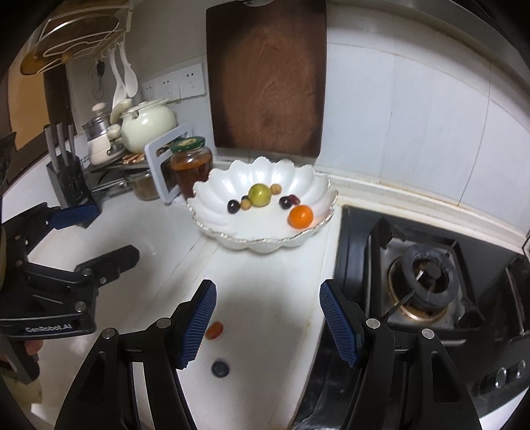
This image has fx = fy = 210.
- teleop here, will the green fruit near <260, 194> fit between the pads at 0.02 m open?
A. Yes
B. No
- B. No
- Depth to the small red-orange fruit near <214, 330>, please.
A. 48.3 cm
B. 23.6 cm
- B. 23.6 cm
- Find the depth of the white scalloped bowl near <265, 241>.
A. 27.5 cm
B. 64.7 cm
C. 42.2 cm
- A. 27.5 cm
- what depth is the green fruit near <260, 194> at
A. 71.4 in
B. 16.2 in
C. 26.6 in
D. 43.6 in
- B. 16.2 in
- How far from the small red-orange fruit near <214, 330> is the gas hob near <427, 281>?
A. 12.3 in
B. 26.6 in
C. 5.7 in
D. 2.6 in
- A. 12.3 in
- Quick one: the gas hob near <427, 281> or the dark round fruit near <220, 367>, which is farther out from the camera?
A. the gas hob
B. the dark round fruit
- A. the gas hob
